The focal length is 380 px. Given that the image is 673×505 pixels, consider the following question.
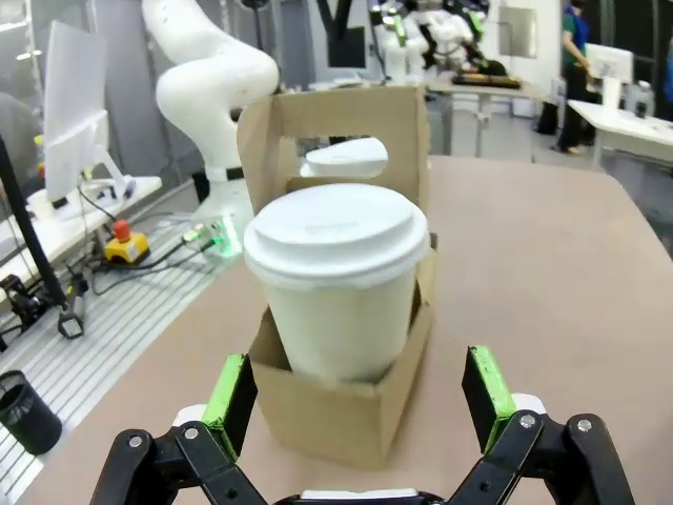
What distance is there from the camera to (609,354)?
283mm

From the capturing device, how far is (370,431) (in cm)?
20.5

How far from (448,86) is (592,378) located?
70.63 inches

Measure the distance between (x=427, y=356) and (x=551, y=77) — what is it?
6129mm

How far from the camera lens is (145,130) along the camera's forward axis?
3264 millimetres

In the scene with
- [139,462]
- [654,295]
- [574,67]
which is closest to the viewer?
[139,462]

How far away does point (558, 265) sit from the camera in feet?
1.338

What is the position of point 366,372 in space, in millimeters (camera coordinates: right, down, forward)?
(16, 60, 200)

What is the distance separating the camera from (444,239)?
0.487 metres

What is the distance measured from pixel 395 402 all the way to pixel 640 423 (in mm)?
209

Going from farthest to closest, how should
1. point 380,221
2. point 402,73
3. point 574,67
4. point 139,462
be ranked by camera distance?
1. point 574,67
2. point 402,73
3. point 380,221
4. point 139,462

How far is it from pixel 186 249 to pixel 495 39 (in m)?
5.906

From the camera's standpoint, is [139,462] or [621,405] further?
[621,405]

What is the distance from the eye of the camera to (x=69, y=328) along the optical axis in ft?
1.908

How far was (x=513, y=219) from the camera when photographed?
0.518m

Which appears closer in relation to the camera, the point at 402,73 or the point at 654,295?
the point at 654,295

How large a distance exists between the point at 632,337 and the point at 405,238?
12.03 inches

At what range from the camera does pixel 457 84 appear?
1.774 meters

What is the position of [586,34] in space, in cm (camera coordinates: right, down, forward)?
(254.6, -231.0, 280.2)

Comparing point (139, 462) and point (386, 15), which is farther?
point (386, 15)

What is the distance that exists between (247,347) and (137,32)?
3740mm

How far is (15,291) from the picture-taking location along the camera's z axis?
1.873ft

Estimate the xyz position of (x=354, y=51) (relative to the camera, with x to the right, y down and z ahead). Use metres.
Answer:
(0.141, -1.577, 2.589)
